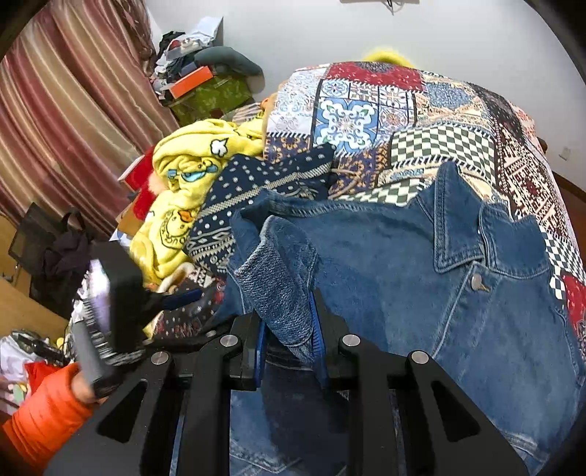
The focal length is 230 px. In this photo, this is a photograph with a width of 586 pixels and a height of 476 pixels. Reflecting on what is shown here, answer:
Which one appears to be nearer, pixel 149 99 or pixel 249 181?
pixel 249 181

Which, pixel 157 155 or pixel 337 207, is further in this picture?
pixel 157 155

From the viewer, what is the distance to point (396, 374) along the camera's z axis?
6.0cm

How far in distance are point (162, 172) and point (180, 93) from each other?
102.2 cm

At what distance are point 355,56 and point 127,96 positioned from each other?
1.531 m

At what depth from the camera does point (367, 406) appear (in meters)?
0.046

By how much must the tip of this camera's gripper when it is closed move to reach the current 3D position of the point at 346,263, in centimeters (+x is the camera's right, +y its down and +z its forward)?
(5.9, -1.6, 9.1)

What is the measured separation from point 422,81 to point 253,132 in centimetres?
44.2

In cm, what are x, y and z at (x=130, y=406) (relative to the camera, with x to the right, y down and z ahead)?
(-4.9, 5.1, 4.3)

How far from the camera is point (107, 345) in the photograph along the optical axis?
4.35 inches

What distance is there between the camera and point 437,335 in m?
0.154

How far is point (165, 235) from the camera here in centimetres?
40.4

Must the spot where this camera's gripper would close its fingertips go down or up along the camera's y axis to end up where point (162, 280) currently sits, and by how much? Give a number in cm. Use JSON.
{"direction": "down", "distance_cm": 3.4}

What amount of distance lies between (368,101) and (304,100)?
142 mm

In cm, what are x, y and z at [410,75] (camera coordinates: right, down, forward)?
(31.0, -41.5, 38.1)

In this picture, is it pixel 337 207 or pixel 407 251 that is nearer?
pixel 407 251

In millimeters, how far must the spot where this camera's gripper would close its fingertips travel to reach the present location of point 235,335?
53

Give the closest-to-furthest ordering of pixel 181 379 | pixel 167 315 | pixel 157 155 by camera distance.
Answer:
pixel 181 379 → pixel 167 315 → pixel 157 155

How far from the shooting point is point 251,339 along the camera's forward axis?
0.081m

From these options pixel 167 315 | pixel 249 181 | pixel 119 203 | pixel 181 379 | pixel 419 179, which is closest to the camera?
pixel 181 379

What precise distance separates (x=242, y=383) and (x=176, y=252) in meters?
0.381

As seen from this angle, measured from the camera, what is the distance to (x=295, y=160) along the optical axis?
1.308ft

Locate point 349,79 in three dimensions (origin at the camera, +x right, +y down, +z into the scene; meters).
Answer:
(0.150, -0.382, 0.414)

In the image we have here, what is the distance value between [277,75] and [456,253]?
158.2 centimetres

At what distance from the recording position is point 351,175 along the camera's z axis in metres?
0.377

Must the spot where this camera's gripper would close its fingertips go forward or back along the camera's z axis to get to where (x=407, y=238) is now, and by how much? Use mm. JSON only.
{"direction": "forward", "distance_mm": 75}

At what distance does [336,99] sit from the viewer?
1.342 feet
